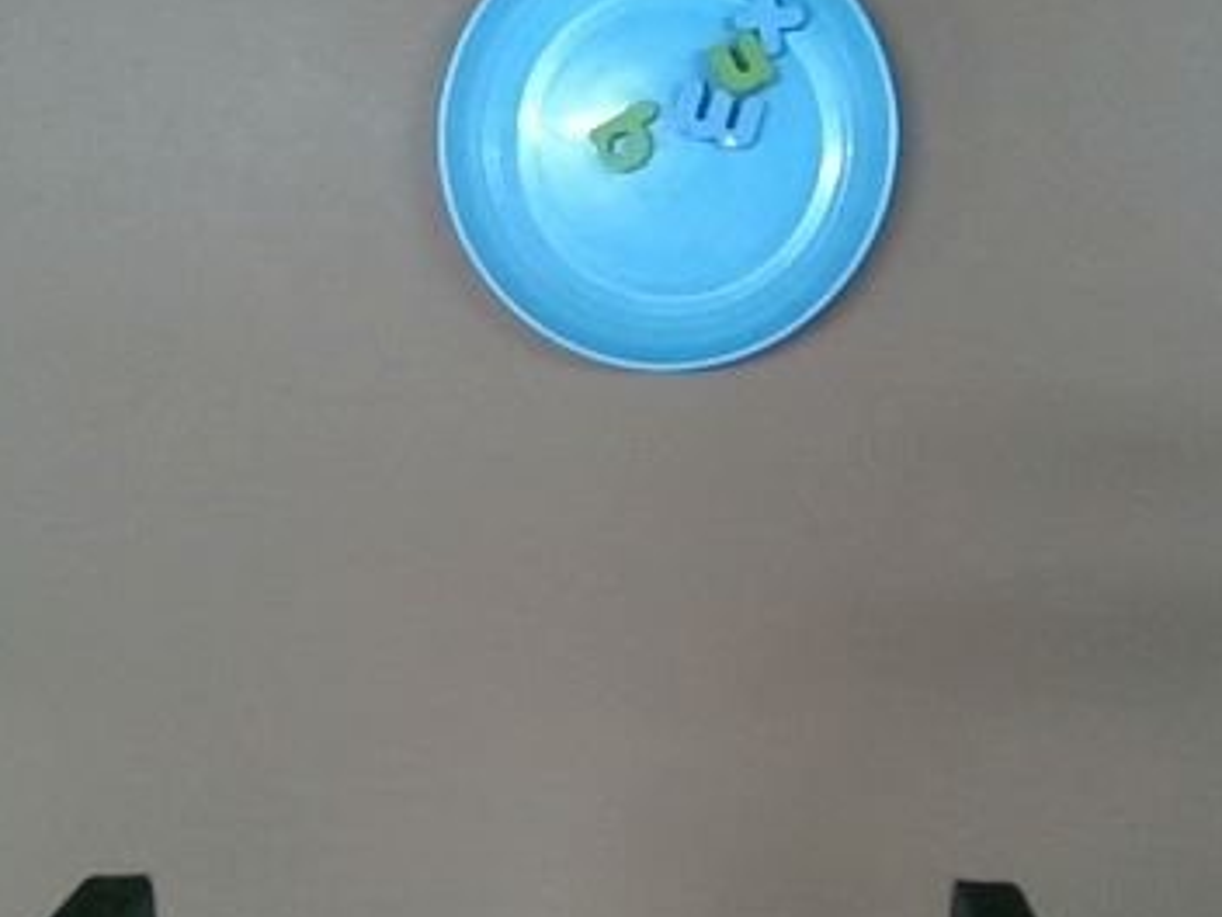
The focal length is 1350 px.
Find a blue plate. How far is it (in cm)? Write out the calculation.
Location: (626, 262)
Edges: (439, 137), (900, 137)
Span in pixels = 900 - 439 = 461 px
Real span: about 20.0 cm
Distance from the camera = focal length * real span / span in pixels = 1350 * 20.0 / 461 = 58.6 cm
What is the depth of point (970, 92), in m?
0.595
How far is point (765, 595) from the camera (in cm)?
63.8
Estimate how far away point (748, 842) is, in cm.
65.8
